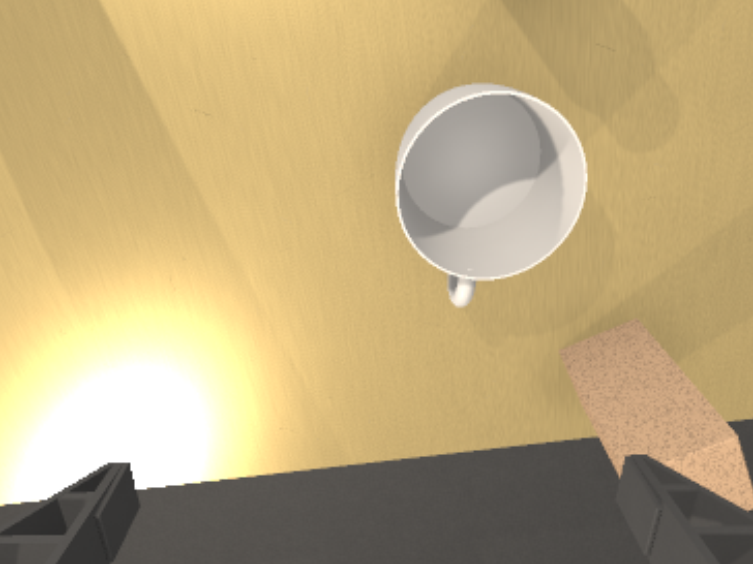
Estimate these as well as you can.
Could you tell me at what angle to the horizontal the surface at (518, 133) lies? 0°
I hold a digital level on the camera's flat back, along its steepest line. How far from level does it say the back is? 23°
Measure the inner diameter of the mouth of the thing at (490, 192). 9 cm
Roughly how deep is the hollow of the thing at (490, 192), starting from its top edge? 7 cm
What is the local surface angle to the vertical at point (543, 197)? 5°
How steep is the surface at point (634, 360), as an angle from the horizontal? 90°
